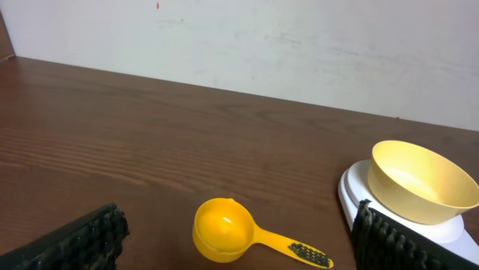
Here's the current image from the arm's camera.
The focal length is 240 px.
Input: Are my finger tips less than 26cm off from the bright yellow scoop? Answer yes or no.
Output: Yes
Input: Are my finger tips less than 74cm off from the white scale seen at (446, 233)? Answer yes or no.
Output: Yes
Input: Are my finger tips less than 20cm off from the pale yellow bowl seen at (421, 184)? Answer yes or no.
Output: No
